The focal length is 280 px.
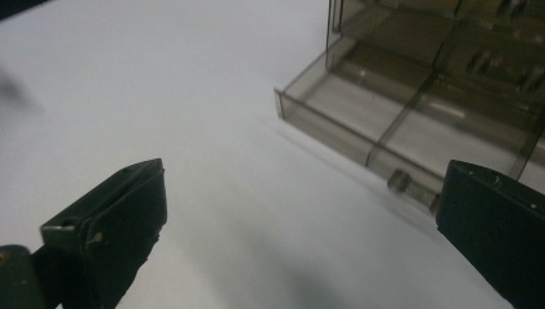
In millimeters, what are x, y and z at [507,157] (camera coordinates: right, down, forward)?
(152, 2, 179)

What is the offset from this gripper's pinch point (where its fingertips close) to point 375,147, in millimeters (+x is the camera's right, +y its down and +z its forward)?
(52, -10, 50)

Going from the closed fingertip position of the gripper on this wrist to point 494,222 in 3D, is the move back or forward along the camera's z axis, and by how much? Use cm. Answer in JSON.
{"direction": "back", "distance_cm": 4.2}

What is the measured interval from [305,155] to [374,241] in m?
0.07

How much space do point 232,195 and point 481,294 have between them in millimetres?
145

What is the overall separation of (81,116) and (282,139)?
0.18 m

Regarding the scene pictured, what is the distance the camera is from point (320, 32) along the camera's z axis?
284mm

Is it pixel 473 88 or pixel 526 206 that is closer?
pixel 526 206

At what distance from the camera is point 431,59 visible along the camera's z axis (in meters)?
0.18

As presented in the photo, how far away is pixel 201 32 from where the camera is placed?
1.017 feet

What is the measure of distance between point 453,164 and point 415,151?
11.7cm

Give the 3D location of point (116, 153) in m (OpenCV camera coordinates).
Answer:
(-0.123, 0.000, 0.219)

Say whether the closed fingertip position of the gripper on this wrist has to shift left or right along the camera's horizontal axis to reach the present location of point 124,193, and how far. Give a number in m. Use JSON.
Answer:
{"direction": "left", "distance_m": 0.045}

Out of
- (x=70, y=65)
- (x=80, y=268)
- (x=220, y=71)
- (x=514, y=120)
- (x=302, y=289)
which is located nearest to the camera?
(x=80, y=268)

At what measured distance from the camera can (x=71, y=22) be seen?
1.181 feet

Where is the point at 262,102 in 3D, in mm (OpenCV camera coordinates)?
(-8, -43, 234)

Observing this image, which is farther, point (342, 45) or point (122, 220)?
point (342, 45)

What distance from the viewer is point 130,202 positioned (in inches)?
2.70

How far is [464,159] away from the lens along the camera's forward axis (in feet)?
0.60

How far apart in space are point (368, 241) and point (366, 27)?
143mm

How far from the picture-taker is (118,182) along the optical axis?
0.234 feet

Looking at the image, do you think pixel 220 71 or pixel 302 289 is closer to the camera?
pixel 302 289

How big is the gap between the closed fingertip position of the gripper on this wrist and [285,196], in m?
0.07

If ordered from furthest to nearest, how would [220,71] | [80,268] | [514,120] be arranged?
1. [220,71]
2. [514,120]
3. [80,268]

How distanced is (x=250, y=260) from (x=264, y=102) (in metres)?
0.13

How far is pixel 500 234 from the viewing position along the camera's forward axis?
69 mm

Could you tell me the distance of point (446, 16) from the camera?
0.514 ft
